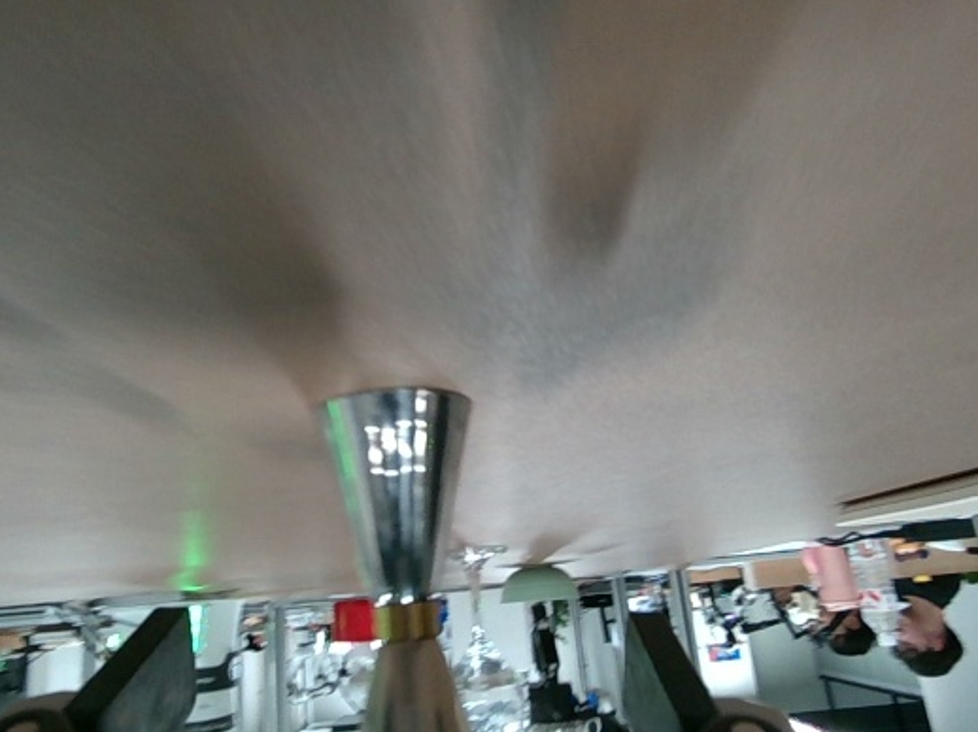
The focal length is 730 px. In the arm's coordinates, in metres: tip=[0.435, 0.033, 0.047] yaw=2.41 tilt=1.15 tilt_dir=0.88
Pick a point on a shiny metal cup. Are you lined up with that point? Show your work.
Shiny metal cup: pixel (397, 438)
Going straight down, the gripper lands at: (409, 652)
Offset right in the image ≈ 0.002 m
Offset up in the image ≈ 0.004 m
Image right, in the arm's axes = (cos(yaw), sin(yaw)) = (cos(2.41), sin(2.41)) = (-0.744, 0.668)
Image up, in the arm's axes = (-sin(yaw), cos(yaw)) = (-0.668, -0.744)
Move = offset right * image right + offset up * image up = 0.002 * (-0.744, 0.668) + 0.004 * (-0.668, -0.744) = (-0.004, -0.002) m
Goal = tip + move = (0.435, 0.033) + (-0.004, -0.002) = (0.431, 0.031) m
Distance to move = sqrt((-0.004)^2 + (-0.002)^2) = 0.004 m
Lined up (within 0.02 m)? 0.004 < 0.02, so yes
